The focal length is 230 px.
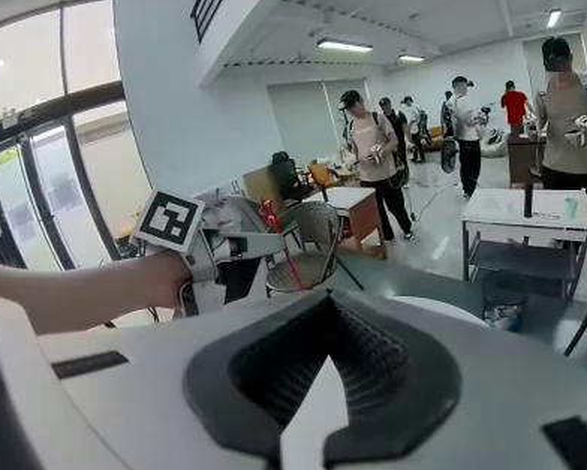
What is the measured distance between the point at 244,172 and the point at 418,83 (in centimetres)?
463.4

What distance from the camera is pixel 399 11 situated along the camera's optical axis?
2084 millimetres

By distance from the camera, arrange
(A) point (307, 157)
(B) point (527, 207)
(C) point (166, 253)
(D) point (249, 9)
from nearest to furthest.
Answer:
(C) point (166, 253)
(B) point (527, 207)
(D) point (249, 9)
(A) point (307, 157)

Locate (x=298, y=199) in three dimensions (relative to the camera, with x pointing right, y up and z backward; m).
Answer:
(0.091, 0.664, -4.306)

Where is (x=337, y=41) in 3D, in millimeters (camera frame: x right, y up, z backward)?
(549, 2743, -2442)

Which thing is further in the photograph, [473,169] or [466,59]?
[466,59]

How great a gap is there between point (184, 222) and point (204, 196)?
334.9cm

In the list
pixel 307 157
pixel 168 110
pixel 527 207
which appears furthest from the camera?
pixel 307 157

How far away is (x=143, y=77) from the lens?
9.097 ft

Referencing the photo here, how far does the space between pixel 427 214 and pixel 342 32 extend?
3213 millimetres

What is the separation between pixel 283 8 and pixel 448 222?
3.17m

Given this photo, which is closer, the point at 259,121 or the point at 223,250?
the point at 223,250

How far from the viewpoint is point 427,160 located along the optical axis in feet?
15.24

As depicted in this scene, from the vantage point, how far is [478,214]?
992 mm

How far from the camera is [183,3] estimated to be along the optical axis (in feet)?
8.47

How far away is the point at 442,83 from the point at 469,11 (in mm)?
2073

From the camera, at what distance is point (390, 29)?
105.01 inches

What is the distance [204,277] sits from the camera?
10.62 inches

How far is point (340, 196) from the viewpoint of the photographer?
2.04 meters

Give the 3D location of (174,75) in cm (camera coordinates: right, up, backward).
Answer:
(-208.1, 247.4, -300.8)

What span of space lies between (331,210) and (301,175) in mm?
3241

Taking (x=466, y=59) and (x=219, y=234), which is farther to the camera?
(x=466, y=59)

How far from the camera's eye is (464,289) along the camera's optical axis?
1.21 meters
